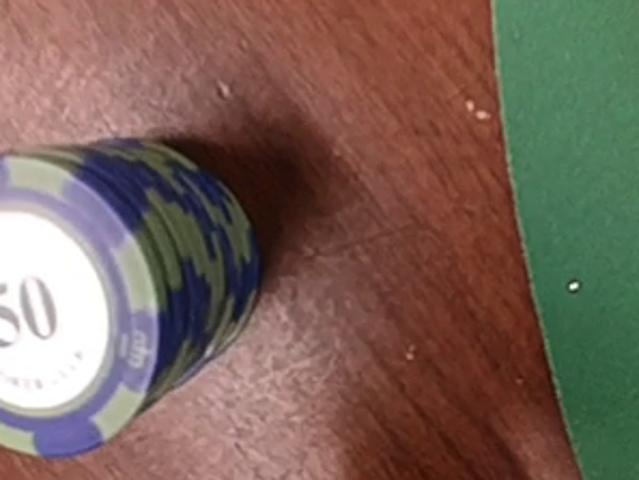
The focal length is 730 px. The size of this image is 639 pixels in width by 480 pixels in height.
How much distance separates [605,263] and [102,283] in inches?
3.17

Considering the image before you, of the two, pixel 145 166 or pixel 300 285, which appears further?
pixel 300 285

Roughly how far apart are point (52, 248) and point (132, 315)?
0.51 inches

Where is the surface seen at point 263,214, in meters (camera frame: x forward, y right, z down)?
(0.127, -0.010, -0.004)

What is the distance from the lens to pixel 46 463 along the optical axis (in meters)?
0.141

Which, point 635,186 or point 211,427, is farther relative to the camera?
point 211,427

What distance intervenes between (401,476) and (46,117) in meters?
0.094

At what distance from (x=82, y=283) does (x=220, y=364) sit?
0.167ft

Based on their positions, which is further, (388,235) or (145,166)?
(388,235)

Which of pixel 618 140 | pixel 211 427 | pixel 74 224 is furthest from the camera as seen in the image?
pixel 211 427

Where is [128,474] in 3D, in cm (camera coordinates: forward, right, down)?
(13.9, -3.9, 4.6)

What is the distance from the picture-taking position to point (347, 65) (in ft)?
0.395

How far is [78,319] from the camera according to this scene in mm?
86

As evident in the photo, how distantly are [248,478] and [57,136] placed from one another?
0.074m

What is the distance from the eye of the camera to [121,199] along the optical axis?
0.281 feet

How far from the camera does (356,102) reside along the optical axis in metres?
0.121

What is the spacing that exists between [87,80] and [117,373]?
0.209 ft

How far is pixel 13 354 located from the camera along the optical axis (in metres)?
0.088

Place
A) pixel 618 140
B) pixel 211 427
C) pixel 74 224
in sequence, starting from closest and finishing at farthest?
1. pixel 74 224
2. pixel 618 140
3. pixel 211 427

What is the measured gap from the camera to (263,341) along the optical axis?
0.130 metres

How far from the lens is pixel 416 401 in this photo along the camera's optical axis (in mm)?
127

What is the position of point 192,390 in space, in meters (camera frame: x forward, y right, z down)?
(0.133, -0.024, 0.028)

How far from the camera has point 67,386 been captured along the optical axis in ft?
0.288
